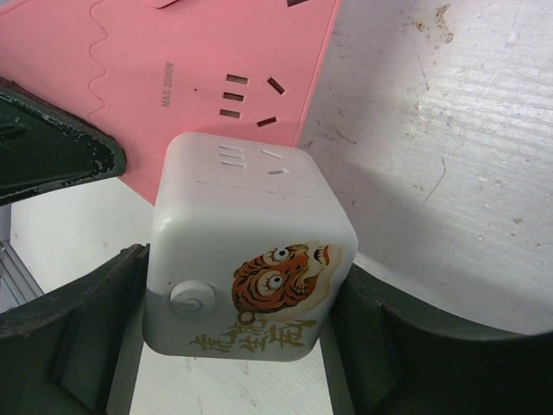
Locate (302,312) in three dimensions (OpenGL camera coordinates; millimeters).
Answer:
(8, -32, -114)

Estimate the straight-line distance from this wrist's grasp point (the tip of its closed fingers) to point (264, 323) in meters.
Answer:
0.041

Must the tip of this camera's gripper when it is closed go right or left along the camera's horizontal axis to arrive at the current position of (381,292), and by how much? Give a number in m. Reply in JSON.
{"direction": "right", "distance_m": 0.044}

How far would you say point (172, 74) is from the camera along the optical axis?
0.407ft

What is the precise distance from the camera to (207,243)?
0.317ft

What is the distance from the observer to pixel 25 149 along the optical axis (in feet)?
0.403

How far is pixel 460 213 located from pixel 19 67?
0.171m

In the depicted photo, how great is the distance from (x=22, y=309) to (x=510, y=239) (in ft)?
0.520

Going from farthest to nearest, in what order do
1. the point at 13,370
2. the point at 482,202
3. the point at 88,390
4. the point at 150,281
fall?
the point at 482,202
the point at 150,281
the point at 88,390
the point at 13,370

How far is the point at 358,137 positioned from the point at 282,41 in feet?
0.234

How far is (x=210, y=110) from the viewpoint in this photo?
132mm

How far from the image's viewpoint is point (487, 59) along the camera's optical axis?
0.147m

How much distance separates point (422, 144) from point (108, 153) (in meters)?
0.126

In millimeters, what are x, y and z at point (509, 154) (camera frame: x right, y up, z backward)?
(85, 19, -145)

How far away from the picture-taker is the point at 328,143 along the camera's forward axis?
19.0 centimetres

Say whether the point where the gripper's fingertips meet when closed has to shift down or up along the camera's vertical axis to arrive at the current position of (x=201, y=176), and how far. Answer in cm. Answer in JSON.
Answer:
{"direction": "up", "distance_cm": 2.7}

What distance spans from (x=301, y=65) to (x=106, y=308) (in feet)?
0.316

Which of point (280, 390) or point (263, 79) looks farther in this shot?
point (280, 390)

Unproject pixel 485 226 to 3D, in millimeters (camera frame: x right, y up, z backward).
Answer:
(79, -7, -151)

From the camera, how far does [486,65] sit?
0.147m

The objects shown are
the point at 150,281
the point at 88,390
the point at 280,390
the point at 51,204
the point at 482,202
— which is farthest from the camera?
the point at 51,204

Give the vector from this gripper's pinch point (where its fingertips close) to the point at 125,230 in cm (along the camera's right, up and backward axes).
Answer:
(-11.5, -0.2, -17.0)

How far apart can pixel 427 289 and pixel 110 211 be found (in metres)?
0.277

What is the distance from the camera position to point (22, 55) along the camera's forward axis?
0.115m

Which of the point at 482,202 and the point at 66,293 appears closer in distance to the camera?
the point at 66,293

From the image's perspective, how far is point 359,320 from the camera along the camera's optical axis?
0.078 m

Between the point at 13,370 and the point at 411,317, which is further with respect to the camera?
the point at 411,317
